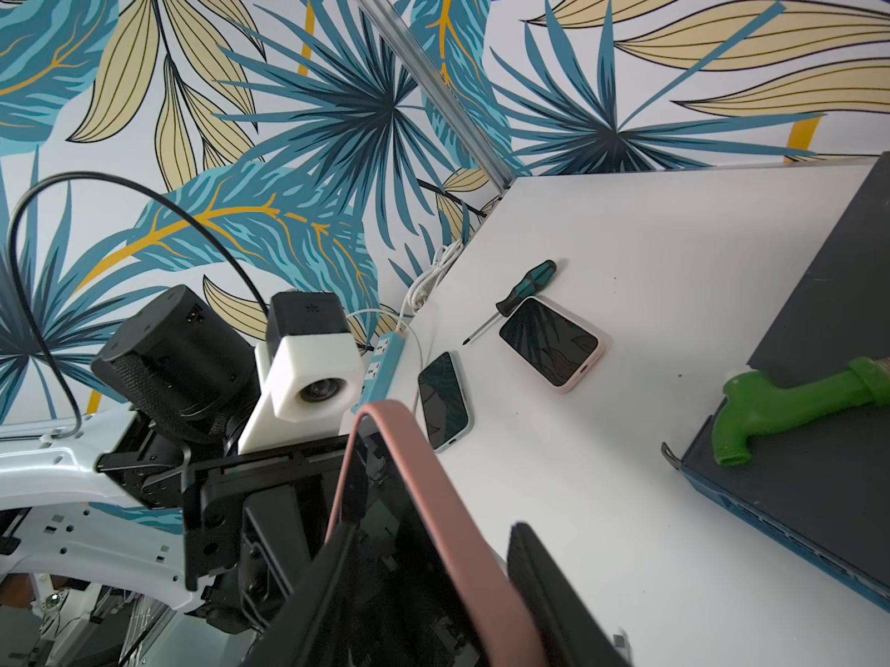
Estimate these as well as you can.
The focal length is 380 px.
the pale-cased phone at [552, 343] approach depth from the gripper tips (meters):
0.354
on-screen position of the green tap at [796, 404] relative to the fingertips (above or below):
above
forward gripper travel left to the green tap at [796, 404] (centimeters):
13.1
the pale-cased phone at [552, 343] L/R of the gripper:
right
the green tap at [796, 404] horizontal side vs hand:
right
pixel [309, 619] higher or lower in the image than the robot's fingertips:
lower
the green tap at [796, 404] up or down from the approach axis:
down
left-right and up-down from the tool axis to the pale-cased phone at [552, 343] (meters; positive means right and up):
0.149, -0.139
